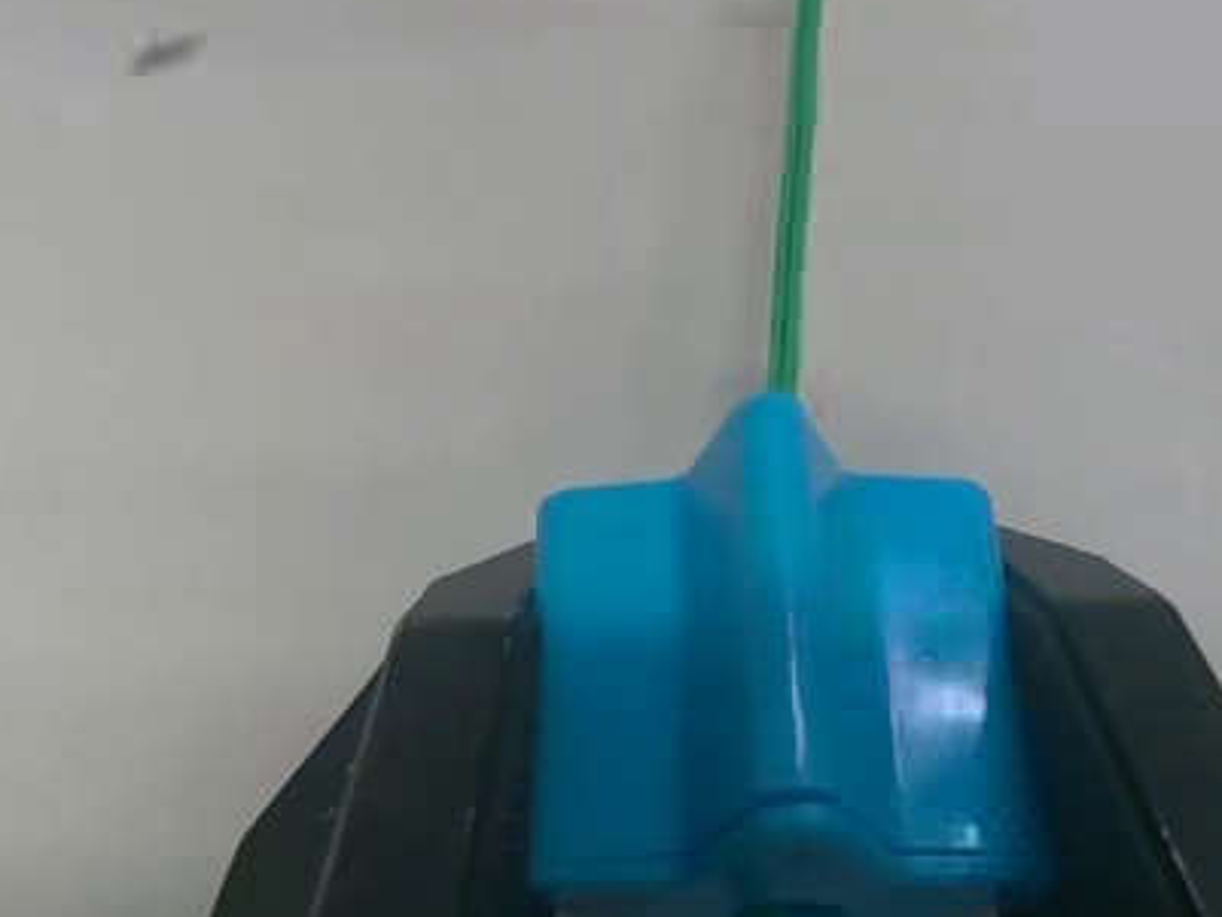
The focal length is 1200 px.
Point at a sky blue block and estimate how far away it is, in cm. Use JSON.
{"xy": [778, 717], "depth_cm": 6.8}
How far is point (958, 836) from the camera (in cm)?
6.9
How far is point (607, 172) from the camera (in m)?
0.116
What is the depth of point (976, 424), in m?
0.103
